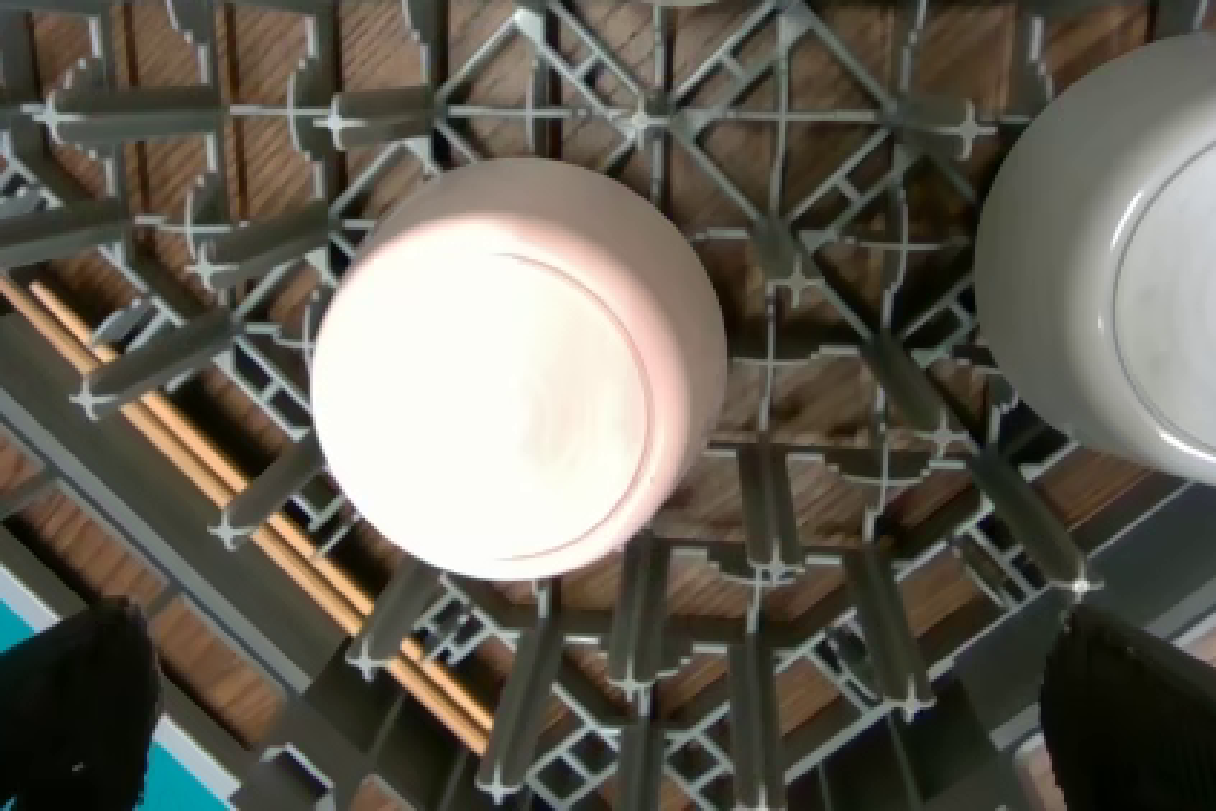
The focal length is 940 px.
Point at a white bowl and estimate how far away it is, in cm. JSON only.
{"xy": [518, 375], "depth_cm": 23.1}
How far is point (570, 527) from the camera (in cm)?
24.1
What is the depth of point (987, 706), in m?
0.298
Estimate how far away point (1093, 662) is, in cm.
8.6
